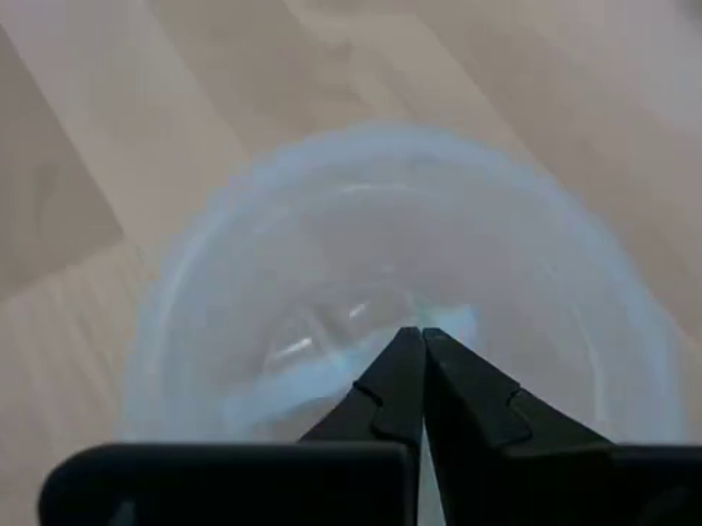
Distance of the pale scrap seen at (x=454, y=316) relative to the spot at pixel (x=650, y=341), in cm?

7 centimeters

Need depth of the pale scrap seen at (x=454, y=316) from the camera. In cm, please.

16 centimeters

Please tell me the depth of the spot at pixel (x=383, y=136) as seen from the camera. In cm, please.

17 centimeters

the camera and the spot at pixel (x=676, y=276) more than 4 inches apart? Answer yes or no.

yes

